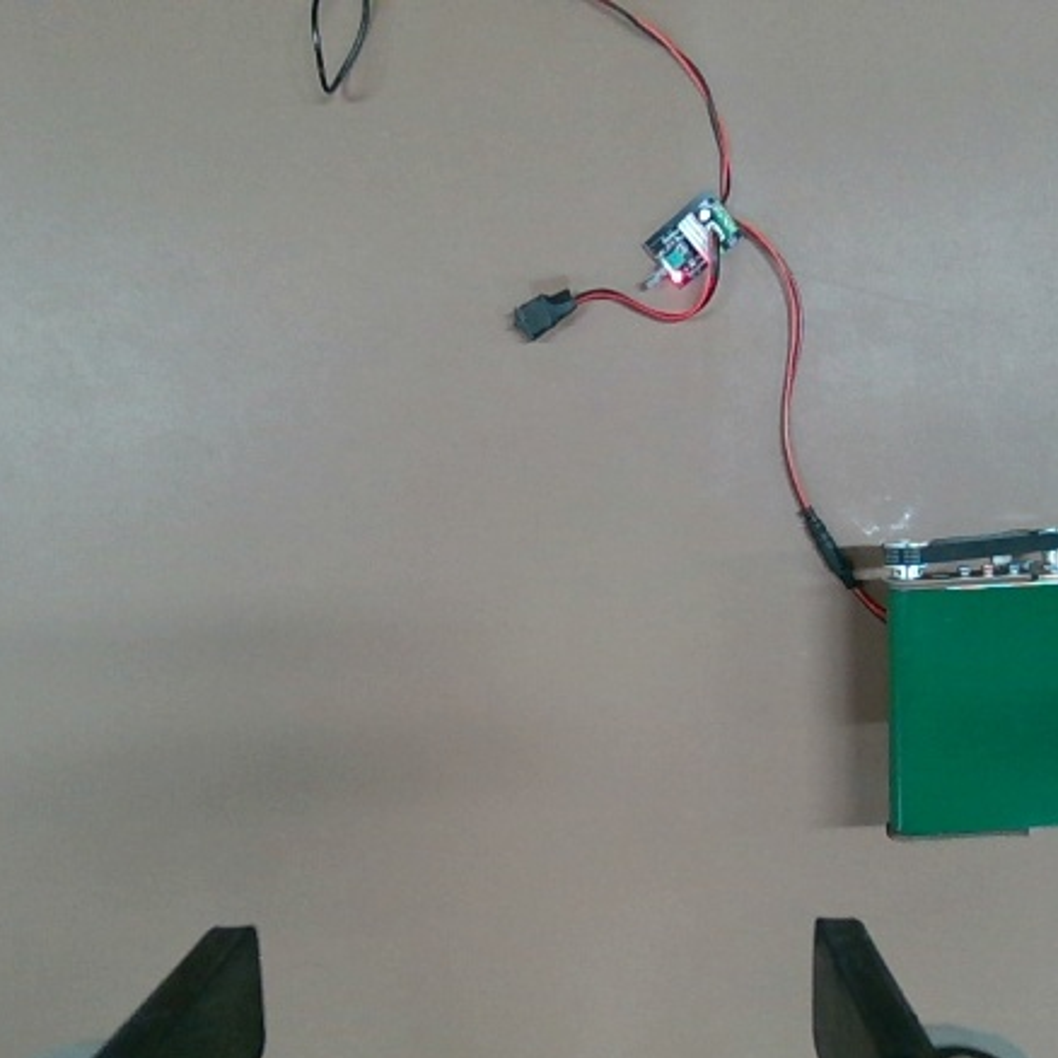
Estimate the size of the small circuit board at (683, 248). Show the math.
Physical size ≈ 6.1 cm
Edge pixels: (649, 278), (728, 211)
Apparent size = √((728 - 649)² + (278 - 211)²) = 104 px
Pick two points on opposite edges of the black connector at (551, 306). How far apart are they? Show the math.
Physical size ≈ 3.8 cm
Edge pixels: (519, 328), (571, 293)
Apparent size = √((571 - 519)² + (328 - 293)²) = 63 px
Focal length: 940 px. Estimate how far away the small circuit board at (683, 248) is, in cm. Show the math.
Depth = focal length · physical size / apparent size = 940 · 6.1 / 104 = 55.1 cm
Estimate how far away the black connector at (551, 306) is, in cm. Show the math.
Depth = focal length · physical size / apparent size = 940 · 3.8 / 63 = 56.7 cm
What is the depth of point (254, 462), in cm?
59.2
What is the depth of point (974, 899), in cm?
64.0
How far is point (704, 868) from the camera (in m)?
0.636
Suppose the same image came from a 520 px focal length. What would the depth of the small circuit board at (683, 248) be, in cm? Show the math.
Depth = focal length · physical size / apparent size = 520 · 6.1 / 104 = 30.5 cm
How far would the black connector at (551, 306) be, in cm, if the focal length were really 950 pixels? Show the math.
Depth = focal length · physical size / apparent size = 950 · 3.8 / 63 = 57.3 cm
